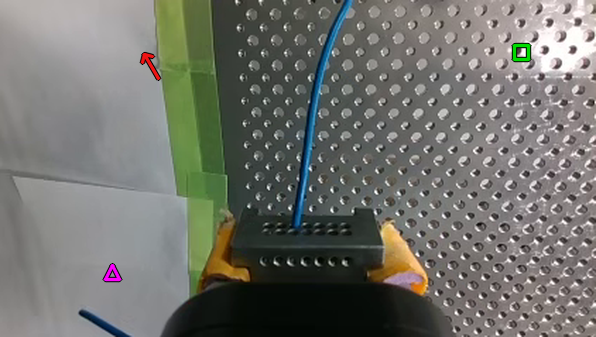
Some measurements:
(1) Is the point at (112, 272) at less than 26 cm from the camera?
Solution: no
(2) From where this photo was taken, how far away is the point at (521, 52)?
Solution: The z-distance from the camera to the point at (521, 52) is 33.4 cm.
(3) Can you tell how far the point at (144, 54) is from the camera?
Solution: From the viewpoint of this photo, the point at (144, 54) is 38.1 cm away.
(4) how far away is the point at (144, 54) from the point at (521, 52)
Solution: The straight-line distance between the point at (521, 52) and the point at (144, 54) is 31.3 cm.
